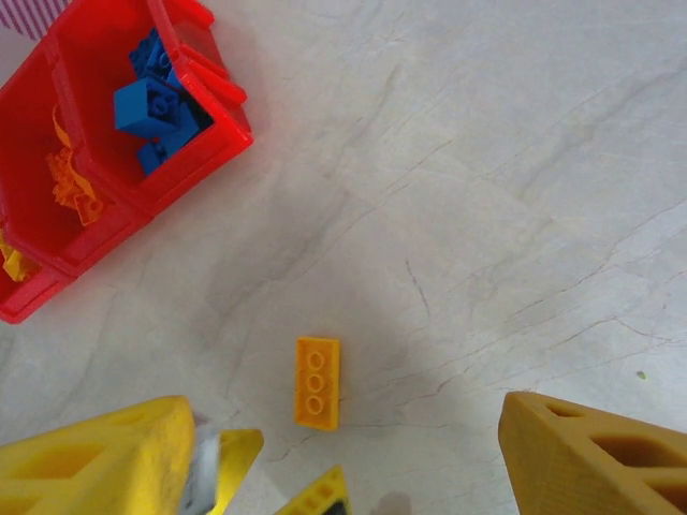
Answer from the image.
**Question:** Judging by the photo, is the blue brick at (146, 106) more to the left or more to the right than the yellow lego at (316, 410)?
**Answer:** Left.

**Question:** To reach the blue brick at (146, 106) in this image, which way should the yellow lego at (316, 410) go vertically?
**Answer:** Up.

**Question:** Considering only width, is the blue brick at (146, 106) too wide to pass between fingers opened to 10 cm? Write 1 for yes and 0 for no.
**Answer:** 0

